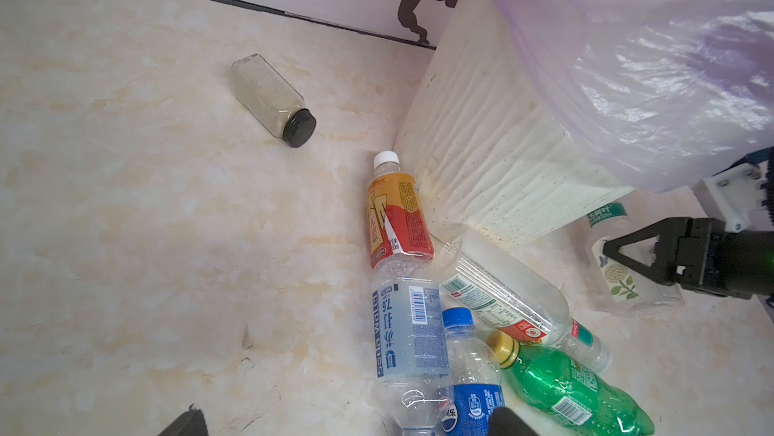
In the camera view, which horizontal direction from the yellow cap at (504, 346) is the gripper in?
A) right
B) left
B
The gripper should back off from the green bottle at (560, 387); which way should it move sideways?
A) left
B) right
A
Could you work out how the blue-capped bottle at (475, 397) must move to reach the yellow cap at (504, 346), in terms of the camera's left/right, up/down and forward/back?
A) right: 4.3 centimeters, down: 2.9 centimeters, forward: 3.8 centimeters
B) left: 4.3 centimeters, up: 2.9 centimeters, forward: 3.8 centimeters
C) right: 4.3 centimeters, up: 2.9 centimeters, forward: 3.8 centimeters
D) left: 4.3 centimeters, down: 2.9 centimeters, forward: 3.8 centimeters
C
